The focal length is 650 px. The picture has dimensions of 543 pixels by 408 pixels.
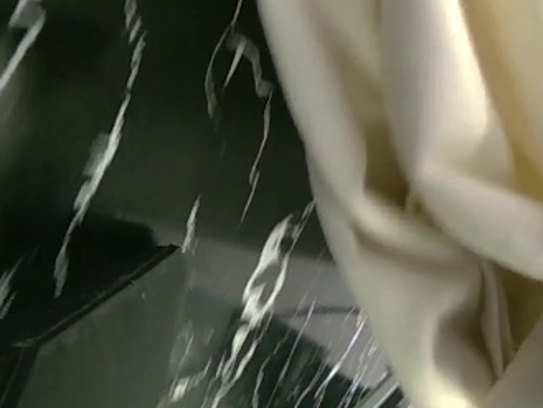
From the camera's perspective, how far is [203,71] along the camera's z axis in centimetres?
13.5

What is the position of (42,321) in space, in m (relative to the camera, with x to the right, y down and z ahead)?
(-0.034, 0.018, 0.104)

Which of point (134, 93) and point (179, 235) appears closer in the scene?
point (134, 93)

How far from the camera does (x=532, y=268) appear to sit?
12.1 cm

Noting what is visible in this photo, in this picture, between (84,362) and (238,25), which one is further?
(238,25)

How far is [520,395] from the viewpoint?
0.135 metres

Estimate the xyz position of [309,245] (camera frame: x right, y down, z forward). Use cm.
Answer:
(1.4, 1.5, 23.1)

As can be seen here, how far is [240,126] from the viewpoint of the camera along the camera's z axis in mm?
156

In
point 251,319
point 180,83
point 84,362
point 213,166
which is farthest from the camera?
point 251,319

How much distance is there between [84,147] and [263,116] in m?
0.054

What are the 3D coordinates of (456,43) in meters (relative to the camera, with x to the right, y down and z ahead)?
(0.033, -0.028, 0.110)

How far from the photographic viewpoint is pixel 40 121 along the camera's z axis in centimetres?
10.8

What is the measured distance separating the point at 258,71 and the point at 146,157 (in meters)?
0.034

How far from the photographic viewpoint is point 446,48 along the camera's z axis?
0.110 meters

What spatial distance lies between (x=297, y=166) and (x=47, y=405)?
0.363 ft

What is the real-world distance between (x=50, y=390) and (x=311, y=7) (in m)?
0.076

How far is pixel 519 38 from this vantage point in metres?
0.115

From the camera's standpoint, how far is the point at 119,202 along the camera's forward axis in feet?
0.442

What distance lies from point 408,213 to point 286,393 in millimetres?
191

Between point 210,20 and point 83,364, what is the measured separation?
67 mm

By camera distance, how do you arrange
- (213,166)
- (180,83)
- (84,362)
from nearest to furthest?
(84,362), (180,83), (213,166)

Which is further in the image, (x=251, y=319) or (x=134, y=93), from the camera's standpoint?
(x=251, y=319)

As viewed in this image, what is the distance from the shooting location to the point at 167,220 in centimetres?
15.2
